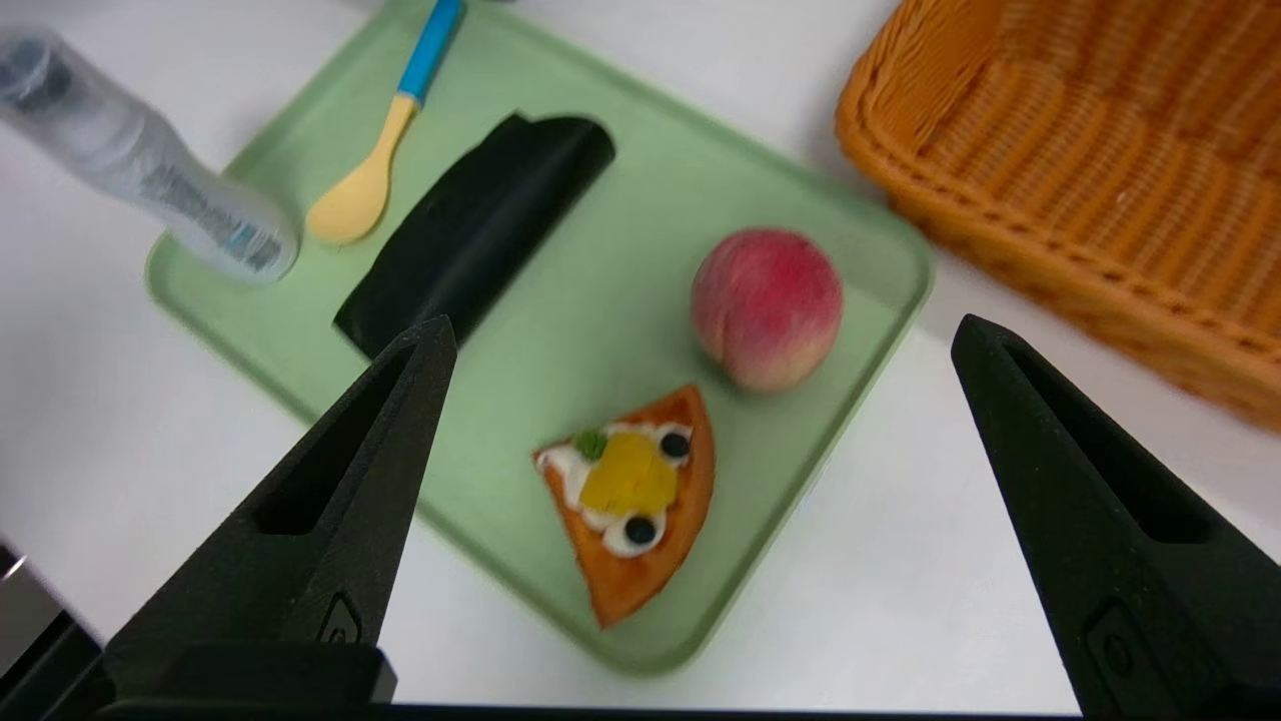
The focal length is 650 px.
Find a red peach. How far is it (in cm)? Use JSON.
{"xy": [767, 306], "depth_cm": 27.4}
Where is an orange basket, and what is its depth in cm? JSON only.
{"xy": [1061, 123], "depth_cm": 35.5}
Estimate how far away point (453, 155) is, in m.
0.391
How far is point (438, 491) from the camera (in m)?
0.330
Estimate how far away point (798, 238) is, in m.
0.287
